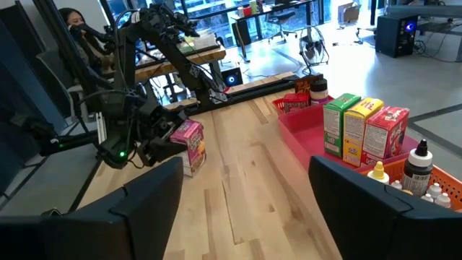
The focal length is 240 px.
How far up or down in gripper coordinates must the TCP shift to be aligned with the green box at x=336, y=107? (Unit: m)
down: 0.071
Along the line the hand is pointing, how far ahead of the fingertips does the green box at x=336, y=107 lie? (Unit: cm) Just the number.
35.9
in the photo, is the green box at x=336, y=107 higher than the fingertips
yes
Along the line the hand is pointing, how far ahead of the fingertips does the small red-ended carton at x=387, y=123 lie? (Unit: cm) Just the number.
27.3
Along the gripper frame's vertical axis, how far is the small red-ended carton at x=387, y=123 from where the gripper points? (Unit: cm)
down: 7.4
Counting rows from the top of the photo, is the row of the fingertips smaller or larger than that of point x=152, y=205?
smaller
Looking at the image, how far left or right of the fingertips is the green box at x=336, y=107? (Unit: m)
right: 0.203
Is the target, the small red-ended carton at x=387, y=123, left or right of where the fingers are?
right
